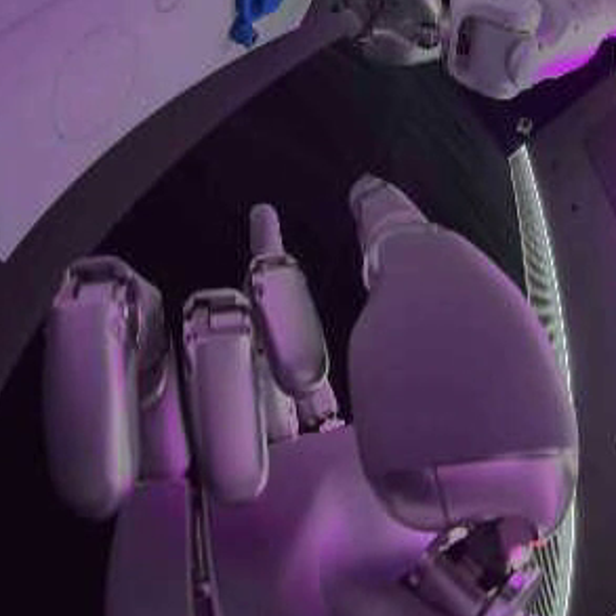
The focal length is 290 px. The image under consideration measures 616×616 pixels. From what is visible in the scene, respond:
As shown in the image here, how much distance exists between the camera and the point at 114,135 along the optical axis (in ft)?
0.552

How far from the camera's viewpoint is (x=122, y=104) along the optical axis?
15.5 cm

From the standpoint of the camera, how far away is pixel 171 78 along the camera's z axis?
0.604 ft

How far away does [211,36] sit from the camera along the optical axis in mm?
188

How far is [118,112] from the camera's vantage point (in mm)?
156

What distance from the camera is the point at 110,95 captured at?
0.138 m
